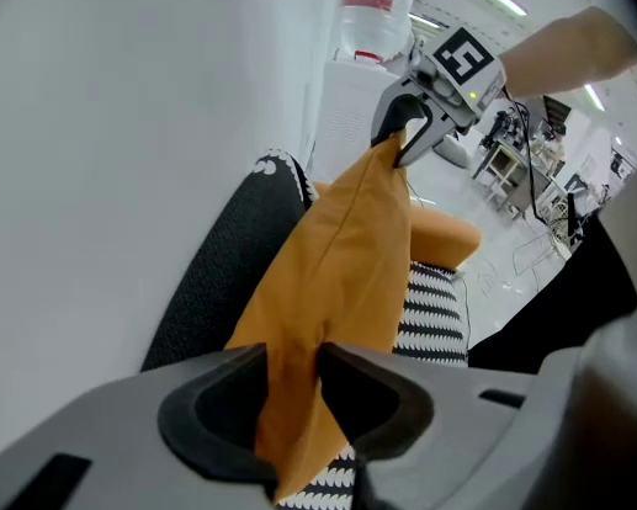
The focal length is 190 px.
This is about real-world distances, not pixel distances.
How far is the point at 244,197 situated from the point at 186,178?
3.64 inches

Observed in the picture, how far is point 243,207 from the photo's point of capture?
219mm

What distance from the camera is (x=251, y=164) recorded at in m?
0.289

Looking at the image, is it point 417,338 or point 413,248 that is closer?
point 417,338

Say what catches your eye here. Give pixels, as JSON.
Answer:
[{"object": "orange cushion", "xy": [344, 251]}, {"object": "water bottle", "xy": [370, 5]}]

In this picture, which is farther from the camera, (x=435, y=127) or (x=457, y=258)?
(x=457, y=258)

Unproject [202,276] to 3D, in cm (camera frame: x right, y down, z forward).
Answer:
(-11.9, 2.2, 16.7)

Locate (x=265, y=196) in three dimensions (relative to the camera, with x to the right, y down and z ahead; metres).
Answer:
(-0.075, -0.085, 0.252)

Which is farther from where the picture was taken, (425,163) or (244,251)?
(425,163)

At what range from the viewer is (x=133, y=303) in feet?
0.324

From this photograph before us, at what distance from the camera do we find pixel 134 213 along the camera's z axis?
90 millimetres

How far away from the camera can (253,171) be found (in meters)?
0.284

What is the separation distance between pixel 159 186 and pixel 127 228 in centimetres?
4.3

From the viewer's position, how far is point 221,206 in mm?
216

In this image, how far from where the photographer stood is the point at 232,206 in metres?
0.217

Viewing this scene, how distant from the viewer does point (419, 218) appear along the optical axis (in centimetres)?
52.6

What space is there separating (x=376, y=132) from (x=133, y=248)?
0.317m

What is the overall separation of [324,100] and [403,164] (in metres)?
0.621
